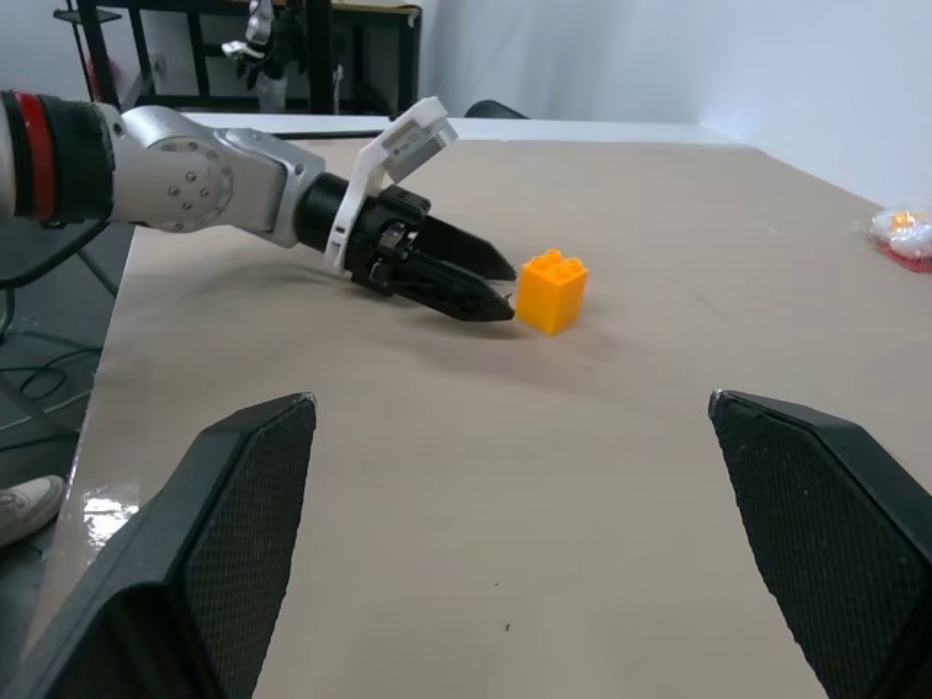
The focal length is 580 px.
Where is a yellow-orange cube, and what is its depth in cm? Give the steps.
Position in the image: (552, 290)
Edge pixels: (540, 329), (560, 250)
Size in pixels = sqrt((560 - 540)^2 + (329 - 250)^2) = 81 px
Real size: about 5.2 cm
Depth = focal length * real size / size in pixels = 580 * 5.2 / 81 = 37.2 cm
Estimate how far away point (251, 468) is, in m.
0.072
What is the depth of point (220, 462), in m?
0.069
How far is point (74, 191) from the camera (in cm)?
28.5
